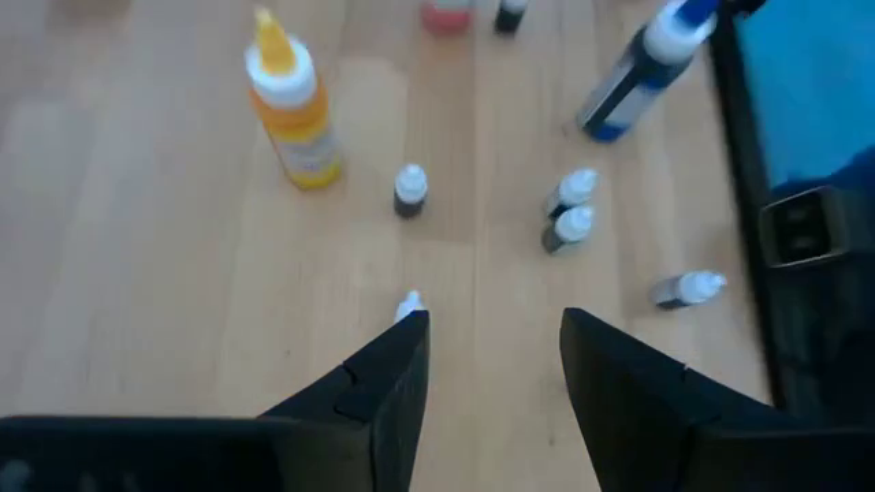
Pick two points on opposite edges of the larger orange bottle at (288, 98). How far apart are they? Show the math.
True size ≈ 3.4 cm
Edges: (257, 113), (323, 84)
Size in pixels = √((323 - 257)² + (113 - 84)²) = 72 px
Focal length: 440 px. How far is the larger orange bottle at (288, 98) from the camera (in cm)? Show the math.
Depth = focal length · true size / size in pixels = 440 · 3.4 / 72 = 20.8 cm
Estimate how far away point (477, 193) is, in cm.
29.7
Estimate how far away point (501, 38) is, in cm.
33.8
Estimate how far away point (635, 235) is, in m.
0.305
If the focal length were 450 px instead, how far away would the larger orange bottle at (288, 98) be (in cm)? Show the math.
Depth = focal length · true size / size in pixels = 450 · 3.4 / 72 = 21.2 cm
